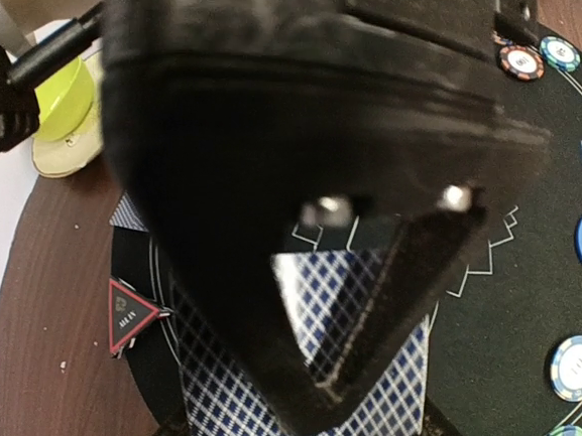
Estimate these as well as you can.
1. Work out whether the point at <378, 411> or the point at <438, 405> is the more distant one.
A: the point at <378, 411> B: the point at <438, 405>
B
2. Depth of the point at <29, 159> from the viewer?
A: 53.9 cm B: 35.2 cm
B
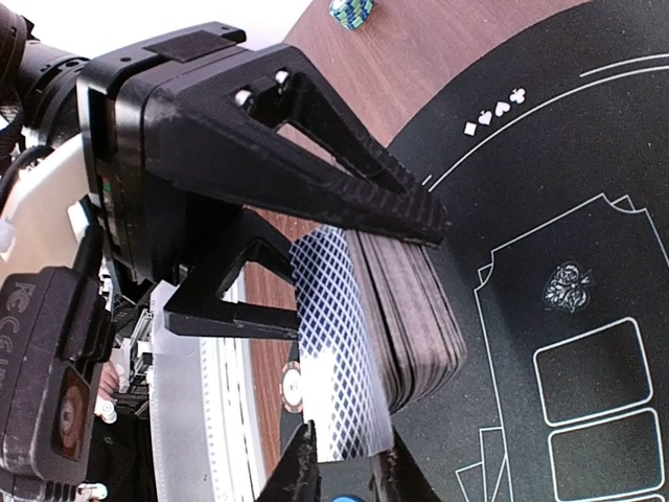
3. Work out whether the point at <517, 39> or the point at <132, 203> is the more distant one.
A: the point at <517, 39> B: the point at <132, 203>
A
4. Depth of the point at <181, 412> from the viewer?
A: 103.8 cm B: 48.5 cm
B
